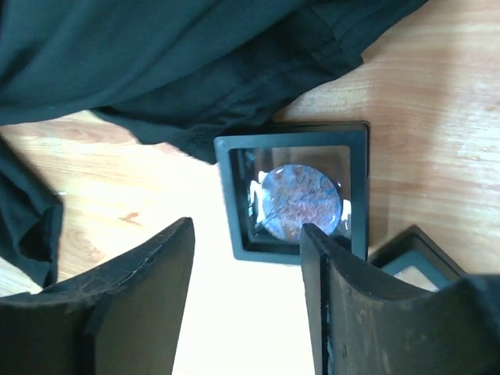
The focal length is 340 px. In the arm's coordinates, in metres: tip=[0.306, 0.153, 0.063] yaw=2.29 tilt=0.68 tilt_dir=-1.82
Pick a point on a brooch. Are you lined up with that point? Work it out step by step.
Brooch: pixel (299, 201)
Where the gripper would land, going straight down: (270, 204)
Gap right in the picture: about 0.015 m
Gap up in the picture: about 0.004 m
Picture right, in the arm's axes = (cos(yaw), sin(yaw)) = (cos(2.29), sin(2.29)) = (-0.659, 0.752)
Picture up, in the arm's axes = (-sin(yaw), cos(yaw)) = (-0.752, -0.659)
Move = gap right * picture right + gap up * picture up = 0.015 * (-0.659, 0.752) + 0.004 * (-0.752, -0.659) = (-0.013, 0.009) m
New position = tip + move = (0.306, 0.153) + (-0.013, 0.009) = (0.293, 0.162) m
Distance to move = sqrt((-0.013)^2 + 0.009^2) = 0.016 m
Lined up (within 0.02 m)? 0.016 < 0.02, so yes
